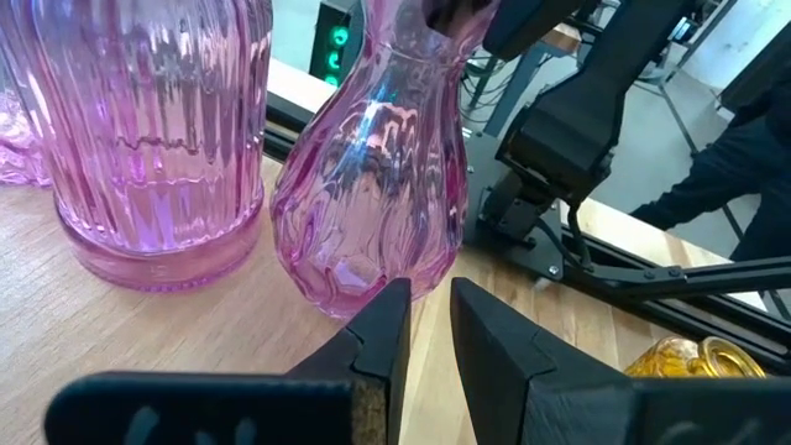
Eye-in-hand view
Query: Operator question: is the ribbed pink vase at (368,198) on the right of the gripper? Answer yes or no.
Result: no
